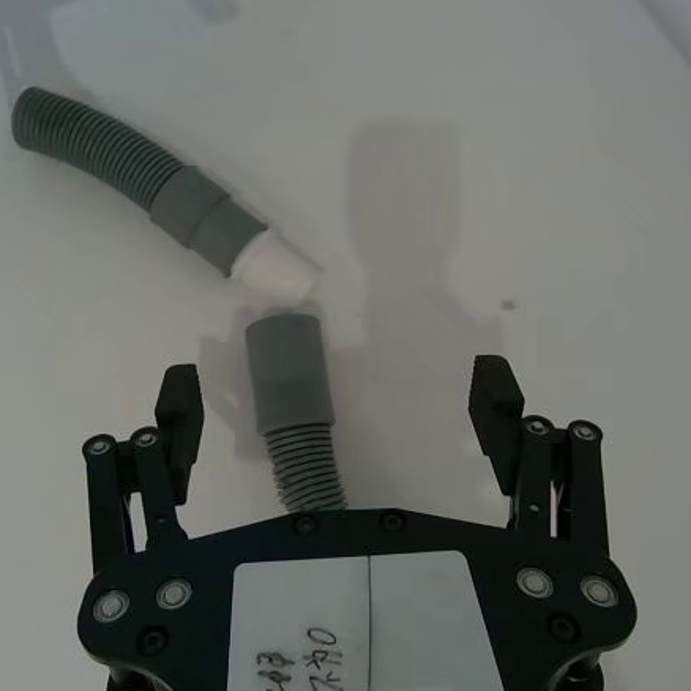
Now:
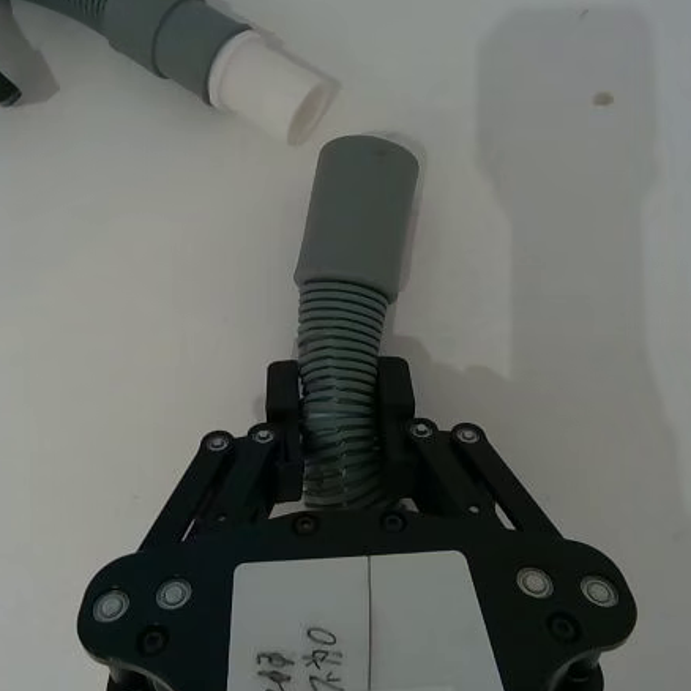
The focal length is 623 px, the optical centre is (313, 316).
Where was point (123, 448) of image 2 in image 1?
hidden
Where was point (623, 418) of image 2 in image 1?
hidden
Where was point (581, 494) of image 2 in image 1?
hidden
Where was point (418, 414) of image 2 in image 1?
hidden
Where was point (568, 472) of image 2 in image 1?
hidden
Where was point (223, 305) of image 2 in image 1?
[229, 448]
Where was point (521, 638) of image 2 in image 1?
on the gripper
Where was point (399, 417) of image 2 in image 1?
hidden
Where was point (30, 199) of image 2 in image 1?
[59, 336]
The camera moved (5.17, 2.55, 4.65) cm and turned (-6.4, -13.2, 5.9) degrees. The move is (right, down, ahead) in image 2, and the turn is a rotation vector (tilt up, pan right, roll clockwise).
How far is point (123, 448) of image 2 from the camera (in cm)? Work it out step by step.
Same point in image 1: hidden, so can't triangulate
Depth: about 17.8 cm
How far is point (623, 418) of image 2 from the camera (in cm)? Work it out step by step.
Same point in image 1: hidden, so can't triangulate
Depth: about 15.6 cm
